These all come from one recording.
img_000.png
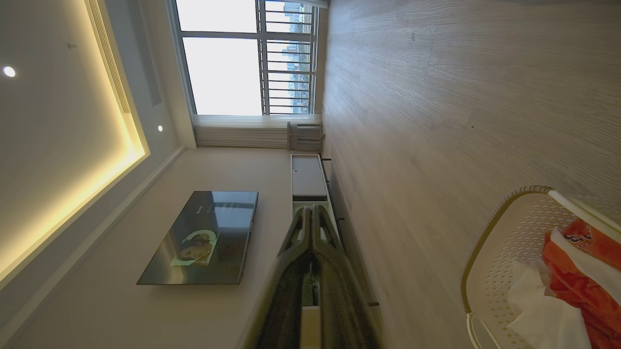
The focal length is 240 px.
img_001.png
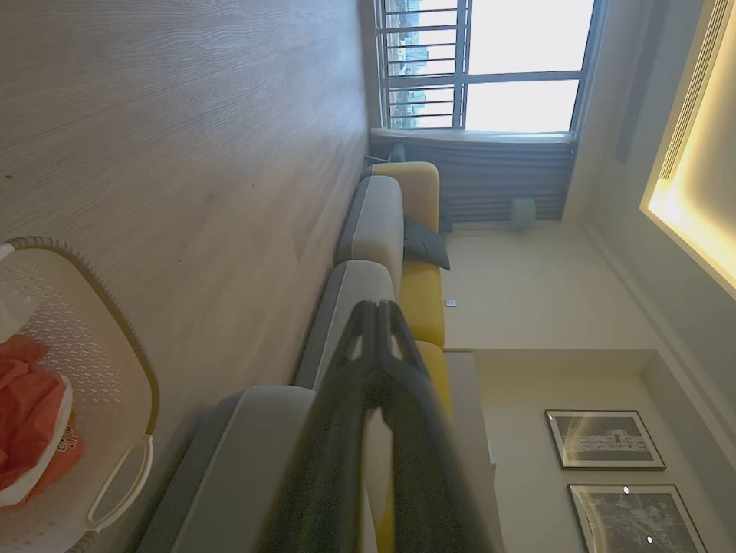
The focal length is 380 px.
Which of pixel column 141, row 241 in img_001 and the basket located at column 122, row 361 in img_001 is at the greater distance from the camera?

pixel column 141, row 241 in img_001

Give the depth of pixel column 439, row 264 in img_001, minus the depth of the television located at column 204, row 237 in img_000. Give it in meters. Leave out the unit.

0.80

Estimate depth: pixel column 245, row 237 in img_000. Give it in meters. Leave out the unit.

2.10

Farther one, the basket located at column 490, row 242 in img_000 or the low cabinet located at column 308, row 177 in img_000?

low cabinet

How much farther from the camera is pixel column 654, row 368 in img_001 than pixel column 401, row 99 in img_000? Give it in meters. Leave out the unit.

1.46

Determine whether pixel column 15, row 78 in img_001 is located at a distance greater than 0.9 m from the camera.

No

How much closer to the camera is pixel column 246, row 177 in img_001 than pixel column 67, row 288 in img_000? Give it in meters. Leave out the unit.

0.75

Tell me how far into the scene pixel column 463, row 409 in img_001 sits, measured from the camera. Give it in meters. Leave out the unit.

2.24

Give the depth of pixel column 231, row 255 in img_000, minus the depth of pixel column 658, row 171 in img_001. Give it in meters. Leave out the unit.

-1.07

